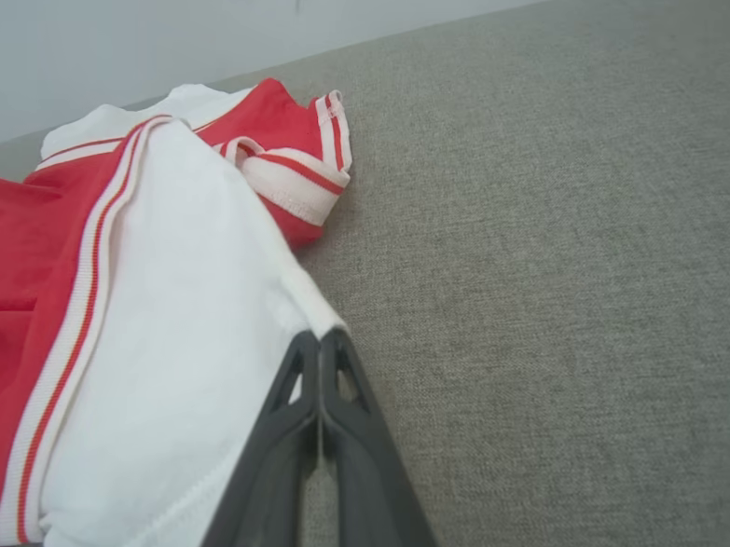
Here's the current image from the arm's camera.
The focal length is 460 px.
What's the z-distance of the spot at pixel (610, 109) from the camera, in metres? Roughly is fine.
0.21 metres
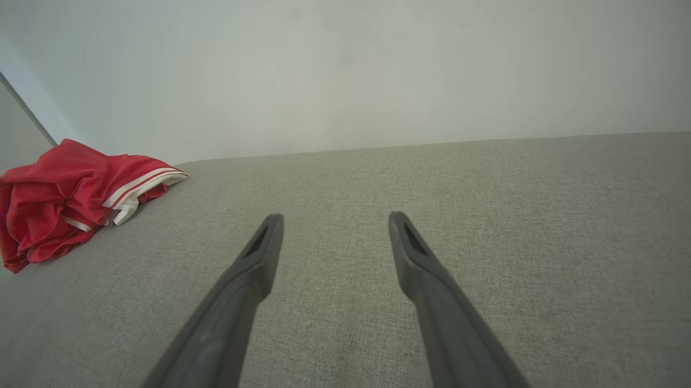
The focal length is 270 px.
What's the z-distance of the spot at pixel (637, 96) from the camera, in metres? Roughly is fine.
0.41 metres
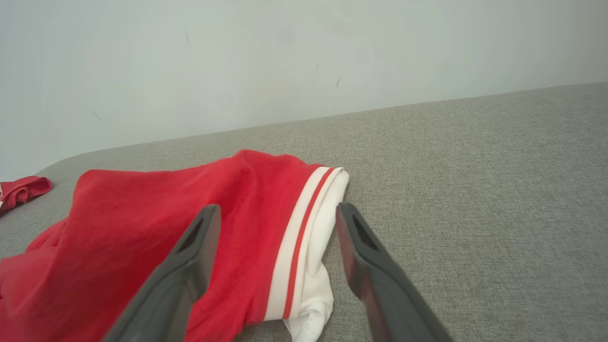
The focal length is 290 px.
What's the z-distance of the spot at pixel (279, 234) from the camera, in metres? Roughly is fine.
0.18 metres
